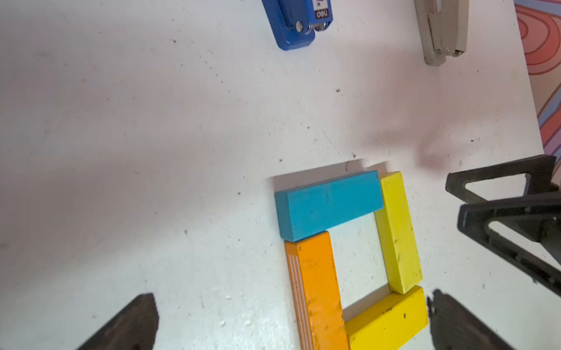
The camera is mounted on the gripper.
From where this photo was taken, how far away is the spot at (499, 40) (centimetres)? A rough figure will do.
42 centimetres
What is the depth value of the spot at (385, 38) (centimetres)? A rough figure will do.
26 centimetres
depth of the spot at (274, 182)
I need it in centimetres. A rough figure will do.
19 centimetres
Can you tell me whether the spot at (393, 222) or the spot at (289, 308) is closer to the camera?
The spot at (289, 308)
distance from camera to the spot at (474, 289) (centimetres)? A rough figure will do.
31 centimetres
